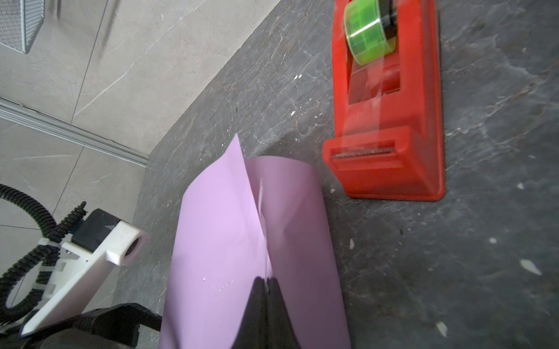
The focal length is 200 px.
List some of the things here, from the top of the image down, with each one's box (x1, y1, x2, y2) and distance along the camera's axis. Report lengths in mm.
- green tape roll: [344, 0, 396, 65], 120 mm
- red tape dispenser: [323, 0, 445, 200], 95 mm

